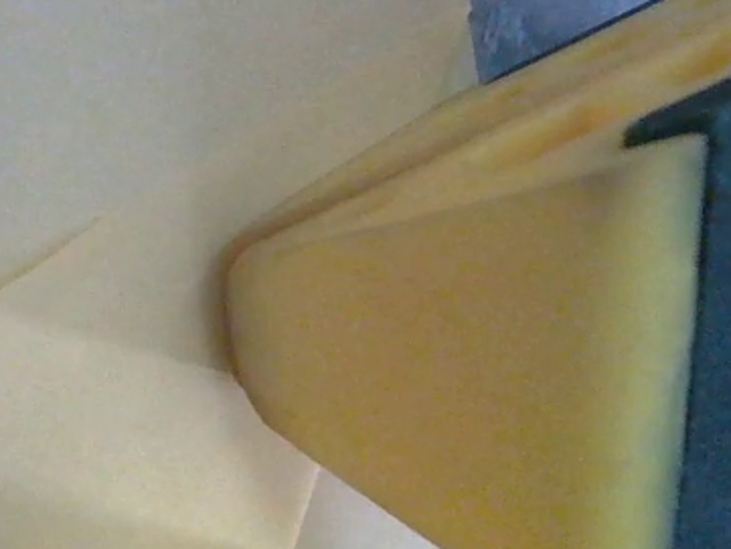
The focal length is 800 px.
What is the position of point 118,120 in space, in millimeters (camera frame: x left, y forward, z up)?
(19, 62, 12)

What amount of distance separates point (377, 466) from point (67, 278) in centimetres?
2.8

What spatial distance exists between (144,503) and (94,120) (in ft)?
0.11

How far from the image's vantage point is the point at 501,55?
0.309 feet

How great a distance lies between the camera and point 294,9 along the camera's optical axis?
0.237 ft

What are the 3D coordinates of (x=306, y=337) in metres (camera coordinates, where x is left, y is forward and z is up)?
(0.005, 0.062, -0.005)

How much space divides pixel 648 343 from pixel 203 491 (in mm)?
46

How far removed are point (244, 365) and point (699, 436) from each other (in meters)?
0.04

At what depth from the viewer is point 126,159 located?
0.06 m

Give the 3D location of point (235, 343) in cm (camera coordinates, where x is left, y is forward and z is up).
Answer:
(1.1, 7.0, -0.6)

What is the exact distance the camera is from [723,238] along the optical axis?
0.04 metres

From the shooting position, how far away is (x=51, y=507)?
6.3 cm

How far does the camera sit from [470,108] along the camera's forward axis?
0.262ft

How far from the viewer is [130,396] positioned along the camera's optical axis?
0.07 metres

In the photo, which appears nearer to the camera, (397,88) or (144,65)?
(144,65)

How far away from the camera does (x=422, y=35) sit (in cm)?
8.5

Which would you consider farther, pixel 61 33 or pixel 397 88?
pixel 397 88

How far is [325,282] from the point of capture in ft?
0.19

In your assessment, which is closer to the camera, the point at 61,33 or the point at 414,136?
the point at 61,33
